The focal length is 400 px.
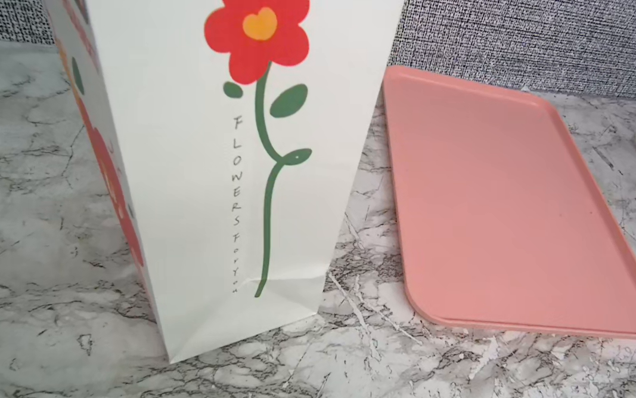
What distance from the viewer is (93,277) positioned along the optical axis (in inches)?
12.52

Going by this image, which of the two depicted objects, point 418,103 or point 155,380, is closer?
point 155,380

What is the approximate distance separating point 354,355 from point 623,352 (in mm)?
257

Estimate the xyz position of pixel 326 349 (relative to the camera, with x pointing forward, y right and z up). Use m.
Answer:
(0.295, 0.008, -0.109)

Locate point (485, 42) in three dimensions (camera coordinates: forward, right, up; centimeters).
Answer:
(61.4, 25.9, 21.9)

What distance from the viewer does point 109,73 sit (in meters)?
0.15

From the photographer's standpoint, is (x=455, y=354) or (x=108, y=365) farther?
(x=455, y=354)

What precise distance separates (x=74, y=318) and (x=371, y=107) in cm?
24.6

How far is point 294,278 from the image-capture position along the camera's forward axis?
0.27 m

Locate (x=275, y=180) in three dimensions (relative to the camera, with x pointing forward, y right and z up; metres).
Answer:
(0.212, -0.019, 0.007)

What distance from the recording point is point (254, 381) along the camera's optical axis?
0.27m

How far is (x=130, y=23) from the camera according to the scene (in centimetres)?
14.3

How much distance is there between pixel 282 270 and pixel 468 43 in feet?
1.65

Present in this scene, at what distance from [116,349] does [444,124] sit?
42.4cm

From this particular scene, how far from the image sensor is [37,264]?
0.32 m

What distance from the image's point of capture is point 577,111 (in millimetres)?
608

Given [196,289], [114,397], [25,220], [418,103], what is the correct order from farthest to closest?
[418,103] > [25,220] > [114,397] > [196,289]

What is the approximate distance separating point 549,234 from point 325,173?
1.037 feet

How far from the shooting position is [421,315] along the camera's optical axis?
12.60 inches

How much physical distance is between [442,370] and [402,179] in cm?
20.2

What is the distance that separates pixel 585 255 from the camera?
15.52 inches

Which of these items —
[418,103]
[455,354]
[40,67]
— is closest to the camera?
[455,354]
